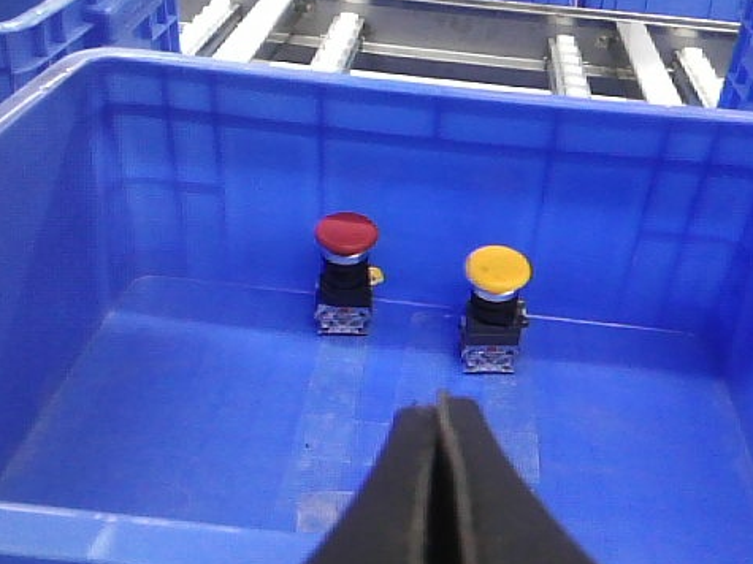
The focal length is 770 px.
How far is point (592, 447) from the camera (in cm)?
43.8
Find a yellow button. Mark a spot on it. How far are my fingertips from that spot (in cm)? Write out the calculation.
Where the fingertips would meet: at (438, 460), depth ≈ 11.7 cm
Yellow button: at (496, 266), depth ≈ 44.1 cm
Forward = object depth - fingertip depth = 44.1 - 11.7 = 32.4 cm
Right of the fingertips ≈ 3.5 cm
Down from the fingertips ≈ -2.2 cm
Straight-line distance = sqrt(forward^2 + right^2 + down^2) = sqrt(32.4^2 + 3.5^2 + (-2.2)^2) = 32.7 cm
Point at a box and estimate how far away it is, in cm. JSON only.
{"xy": [148, 431], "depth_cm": 42.4}
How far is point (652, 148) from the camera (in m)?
0.447
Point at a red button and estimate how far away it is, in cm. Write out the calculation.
Position in the image: (344, 233)
Opposite edges: (316, 234), (378, 234)
Span in the image = 378 - 316 = 62 px
Real span ≈ 3.6 cm
Distance = focal length * real span / span in the image = 770 * 3.6 / 62 = 44.7 cm
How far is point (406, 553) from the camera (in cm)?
7.6
